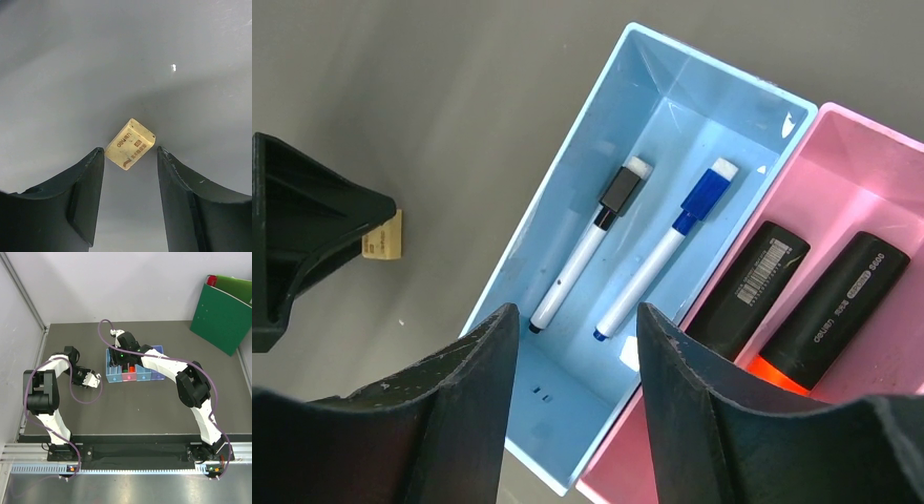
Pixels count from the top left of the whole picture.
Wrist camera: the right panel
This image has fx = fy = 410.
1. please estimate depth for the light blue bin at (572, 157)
Roughly 17 cm.
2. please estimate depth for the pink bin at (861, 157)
Roughly 15 cm.
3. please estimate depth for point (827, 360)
Roughly 18 cm.
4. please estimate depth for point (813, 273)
Roughly 20 cm.
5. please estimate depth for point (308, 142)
Roughly 29 cm.
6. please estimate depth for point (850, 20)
Roughly 19 cm.
